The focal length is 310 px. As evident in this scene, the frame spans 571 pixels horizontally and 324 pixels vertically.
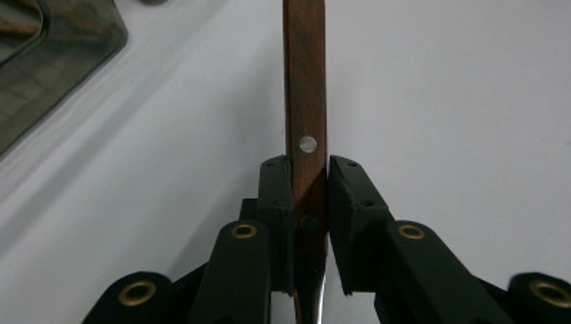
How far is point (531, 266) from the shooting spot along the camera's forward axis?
13.1 centimetres

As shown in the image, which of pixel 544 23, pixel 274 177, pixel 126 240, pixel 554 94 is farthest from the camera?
pixel 544 23

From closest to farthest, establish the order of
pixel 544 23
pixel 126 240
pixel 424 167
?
1. pixel 126 240
2. pixel 424 167
3. pixel 544 23

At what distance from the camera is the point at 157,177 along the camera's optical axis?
13.4cm

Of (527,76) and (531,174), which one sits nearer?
(531,174)

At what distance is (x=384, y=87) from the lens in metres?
0.166

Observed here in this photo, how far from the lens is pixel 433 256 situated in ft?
0.204

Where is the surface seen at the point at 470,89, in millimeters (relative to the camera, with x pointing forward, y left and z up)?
(171, -101, 40)

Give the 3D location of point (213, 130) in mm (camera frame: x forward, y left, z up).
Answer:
(146, 34, 15)

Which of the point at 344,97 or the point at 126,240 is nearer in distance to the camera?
the point at 126,240

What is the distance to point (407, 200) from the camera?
0.139 meters

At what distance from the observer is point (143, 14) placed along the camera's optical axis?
0.566ft

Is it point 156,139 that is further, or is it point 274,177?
point 156,139

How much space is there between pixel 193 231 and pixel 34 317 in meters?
0.061

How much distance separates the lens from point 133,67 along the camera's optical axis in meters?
0.157

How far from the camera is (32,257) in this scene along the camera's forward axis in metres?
0.116

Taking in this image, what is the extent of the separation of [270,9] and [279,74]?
0.049 m

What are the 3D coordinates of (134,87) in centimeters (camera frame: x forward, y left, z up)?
(15.2, 7.5, 3.7)

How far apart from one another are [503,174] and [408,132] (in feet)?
0.159

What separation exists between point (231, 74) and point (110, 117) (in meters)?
0.062

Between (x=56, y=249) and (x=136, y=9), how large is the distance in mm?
133

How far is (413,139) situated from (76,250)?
0.510ft

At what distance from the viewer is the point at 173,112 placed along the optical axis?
0.485 ft
